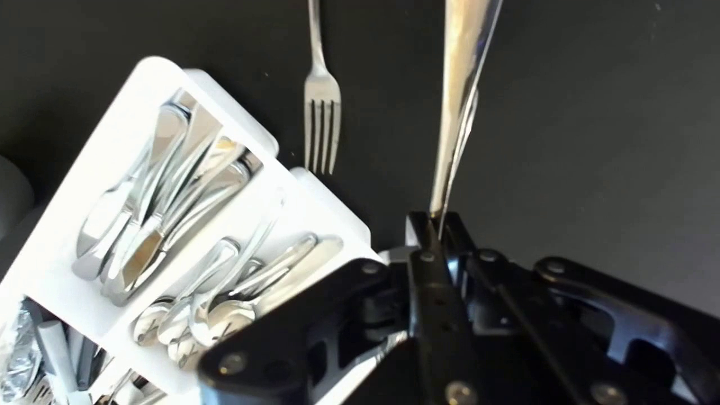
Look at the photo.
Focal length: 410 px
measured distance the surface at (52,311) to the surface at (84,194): 0.131 metres
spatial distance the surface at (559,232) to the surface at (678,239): 0.073 metres
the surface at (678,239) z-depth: 0.273 metres
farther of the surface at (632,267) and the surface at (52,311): the surface at (52,311)
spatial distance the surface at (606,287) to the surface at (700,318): 0.020 metres
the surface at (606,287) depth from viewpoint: 0.111 metres
